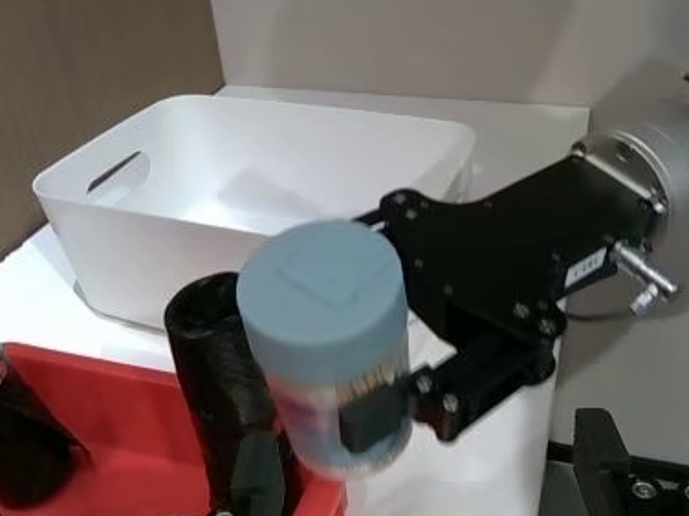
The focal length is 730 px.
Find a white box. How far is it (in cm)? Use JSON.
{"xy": [261, 182], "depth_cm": 68.1}
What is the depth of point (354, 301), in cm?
19.9
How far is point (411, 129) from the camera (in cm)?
61.6
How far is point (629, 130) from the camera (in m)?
0.294
